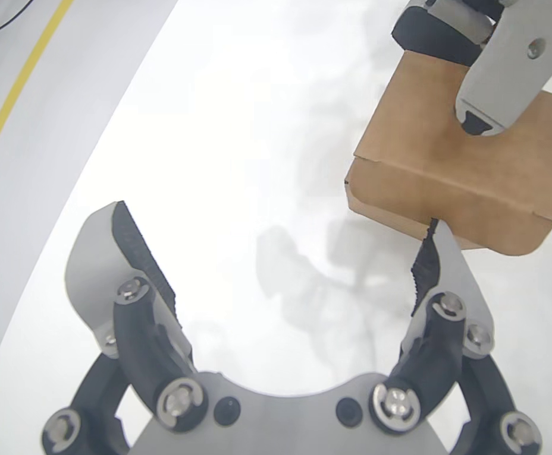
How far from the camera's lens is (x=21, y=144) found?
131.9 centimetres

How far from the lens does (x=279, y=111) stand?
0.249 metres

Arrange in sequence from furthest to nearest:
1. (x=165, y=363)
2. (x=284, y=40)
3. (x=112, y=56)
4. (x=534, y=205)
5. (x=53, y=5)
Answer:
(x=53, y=5) → (x=112, y=56) → (x=284, y=40) → (x=534, y=205) → (x=165, y=363)

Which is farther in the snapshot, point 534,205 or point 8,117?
point 8,117

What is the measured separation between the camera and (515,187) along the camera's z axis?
0.336 ft

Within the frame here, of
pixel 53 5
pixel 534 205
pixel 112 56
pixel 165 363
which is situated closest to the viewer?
pixel 165 363

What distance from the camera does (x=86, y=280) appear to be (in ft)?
0.269

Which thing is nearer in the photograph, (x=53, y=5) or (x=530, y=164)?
(x=530, y=164)

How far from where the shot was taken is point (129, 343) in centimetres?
7.1

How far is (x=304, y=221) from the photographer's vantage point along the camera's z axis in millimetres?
235

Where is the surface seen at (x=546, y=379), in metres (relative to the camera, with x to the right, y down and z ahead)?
(0.187, 0.107, 0.181)

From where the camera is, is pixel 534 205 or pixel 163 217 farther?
pixel 163 217

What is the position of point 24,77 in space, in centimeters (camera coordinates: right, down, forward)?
(-126.9, -74.9, 136.5)

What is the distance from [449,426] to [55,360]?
357mm

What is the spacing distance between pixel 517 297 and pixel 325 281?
13.8 cm

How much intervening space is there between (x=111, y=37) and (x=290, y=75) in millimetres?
1382

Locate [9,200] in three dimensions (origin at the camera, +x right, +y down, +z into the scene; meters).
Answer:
(-1.235, -0.123, 1.313)

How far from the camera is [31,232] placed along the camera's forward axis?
124.9cm

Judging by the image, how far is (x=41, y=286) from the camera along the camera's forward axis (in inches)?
12.01

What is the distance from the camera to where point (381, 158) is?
0.114 meters

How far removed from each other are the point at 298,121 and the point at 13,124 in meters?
1.758

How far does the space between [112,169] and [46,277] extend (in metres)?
0.134

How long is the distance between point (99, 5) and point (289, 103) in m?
1.595
